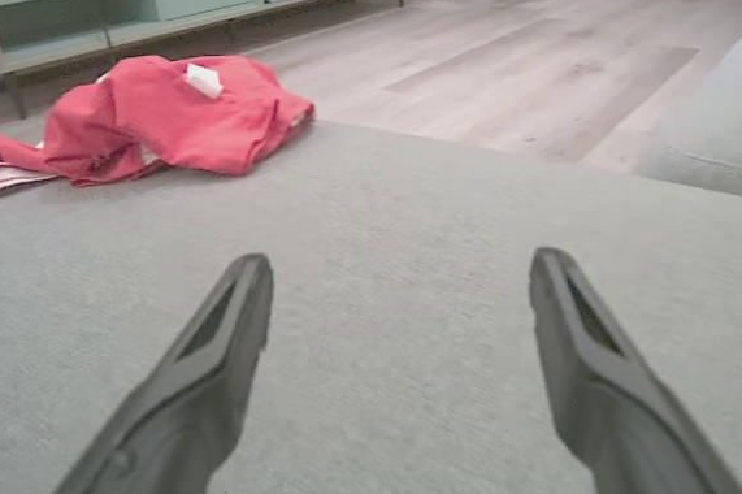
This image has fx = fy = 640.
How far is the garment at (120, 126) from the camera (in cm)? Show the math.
True size ≈ 8.2 cm
Edge pixels: (115, 67), (126, 178)
Size in the image = √((126 − 115)² + (178 − 67)²) = 112 px
Distance from the camera = focal length × true size ÷ size in the image = 640 × 8.2 ÷ 112 = 46.9 cm
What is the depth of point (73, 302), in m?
0.350
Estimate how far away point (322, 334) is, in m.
0.304
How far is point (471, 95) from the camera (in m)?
1.875
